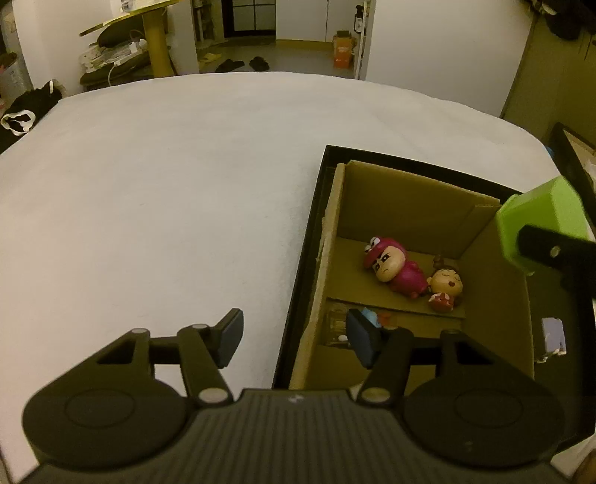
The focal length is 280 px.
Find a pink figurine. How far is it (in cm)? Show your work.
Location: (386, 256)
Edges: (383, 282), (407, 255)
Apparent size = sqrt((407 - 383)^2 + (282 - 255)^2) = 36 px
Physical size ≈ 3.0 cm
Depth = focal length * physical size / apparent size = 280 * 3.0 / 36 = 23.3 cm
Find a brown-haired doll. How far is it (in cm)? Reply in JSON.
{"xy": [446, 285], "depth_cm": 21.3}
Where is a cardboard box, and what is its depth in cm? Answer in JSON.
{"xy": [433, 217], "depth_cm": 22.1}
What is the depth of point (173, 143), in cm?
39.2
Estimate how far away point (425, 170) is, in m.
0.311
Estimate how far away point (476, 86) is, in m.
1.134
